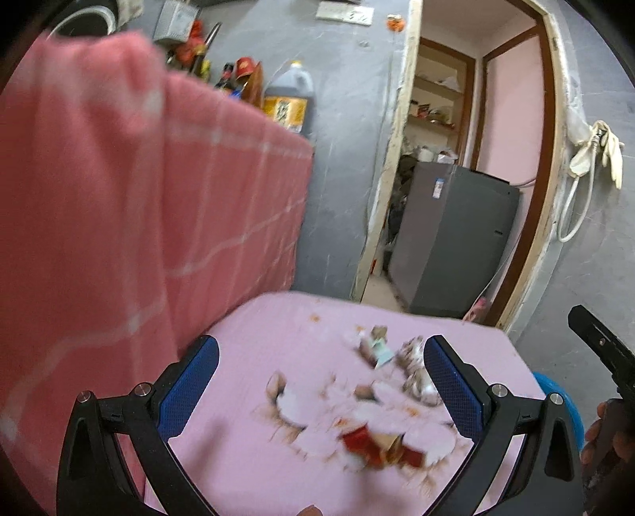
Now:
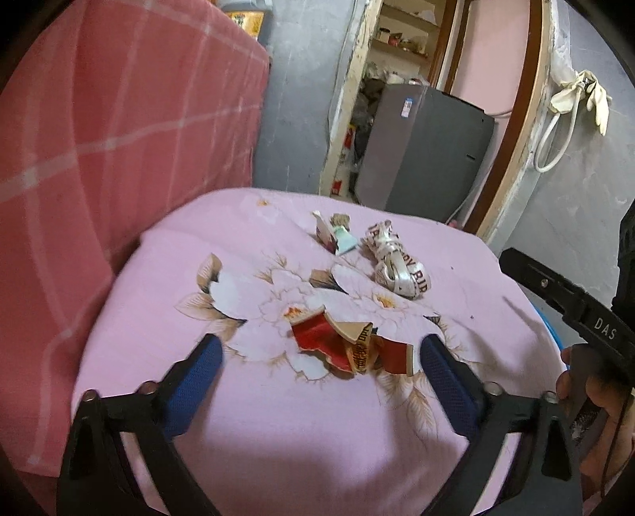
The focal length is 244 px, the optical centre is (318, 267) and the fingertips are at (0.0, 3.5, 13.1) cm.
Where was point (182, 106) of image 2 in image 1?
[244, 224]
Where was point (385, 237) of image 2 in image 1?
[416, 354]
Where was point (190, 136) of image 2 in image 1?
[248, 247]
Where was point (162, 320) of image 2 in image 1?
[238, 423]
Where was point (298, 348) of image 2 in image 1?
[345, 449]
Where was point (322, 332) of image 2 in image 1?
[364, 439]
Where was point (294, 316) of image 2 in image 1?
[342, 425]
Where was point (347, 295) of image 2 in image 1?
[382, 406]
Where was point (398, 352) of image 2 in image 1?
[417, 455]
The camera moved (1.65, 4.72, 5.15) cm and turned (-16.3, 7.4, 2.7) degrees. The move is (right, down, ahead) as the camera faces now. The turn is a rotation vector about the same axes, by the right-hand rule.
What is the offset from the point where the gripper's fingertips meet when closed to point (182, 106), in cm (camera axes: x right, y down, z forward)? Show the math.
Same point in image 1: (244, 224)
Lens distortion: too large to triangulate
Depth ≈ 17.8 cm
Right of the camera ≈ -13.8 cm
Down from the camera ≈ -16.3 cm
From the fingertips = (right, down, depth) - fingertips = (-13.8, -16.3, 17.8) - (0.0, 3.5, 13.1) = (-13.8, -19.8, 4.7) cm
If I closed now, would that point be between the fingertips? no
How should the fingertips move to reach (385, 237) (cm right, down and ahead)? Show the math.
Same point in image 1: (416, 354)
Lens distortion: too large to triangulate
Depth ≈ 22.5 cm
Right of the camera ≈ 6.3 cm
Down from the camera ≈ -2.9 cm
From the fingertips = (right, down, depth) - fingertips = (6.3, -2.9, 22.5) - (0.0, 3.5, 13.1) = (6.3, -6.4, 9.4) cm
If I closed now, would that point be between the fingertips? no
